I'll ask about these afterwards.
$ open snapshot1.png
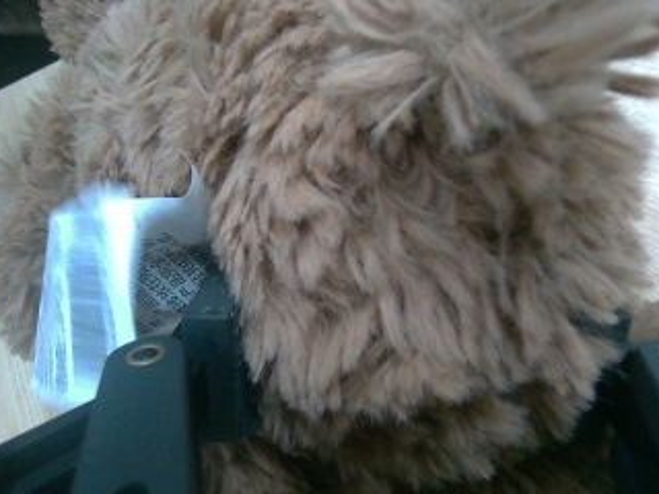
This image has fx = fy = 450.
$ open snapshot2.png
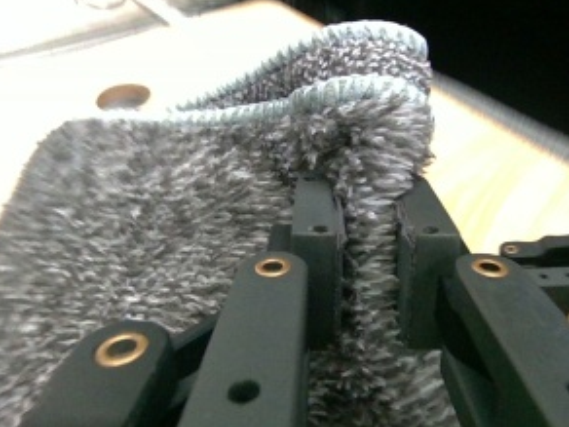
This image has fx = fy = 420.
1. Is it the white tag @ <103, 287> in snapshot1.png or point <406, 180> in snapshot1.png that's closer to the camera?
point <406, 180> in snapshot1.png
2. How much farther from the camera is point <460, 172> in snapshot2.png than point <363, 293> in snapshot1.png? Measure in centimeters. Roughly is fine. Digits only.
28
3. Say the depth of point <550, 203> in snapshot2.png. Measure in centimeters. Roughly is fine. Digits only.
33
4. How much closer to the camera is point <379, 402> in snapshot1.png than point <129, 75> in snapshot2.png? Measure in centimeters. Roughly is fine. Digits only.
35
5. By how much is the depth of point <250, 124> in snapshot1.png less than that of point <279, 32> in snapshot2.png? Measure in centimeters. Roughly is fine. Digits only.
42
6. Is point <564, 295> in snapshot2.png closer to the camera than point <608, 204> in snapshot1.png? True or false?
false
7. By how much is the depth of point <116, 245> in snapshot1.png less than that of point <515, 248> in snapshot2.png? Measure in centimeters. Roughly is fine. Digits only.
8
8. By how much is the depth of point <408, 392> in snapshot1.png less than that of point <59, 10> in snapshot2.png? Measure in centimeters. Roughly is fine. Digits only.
172
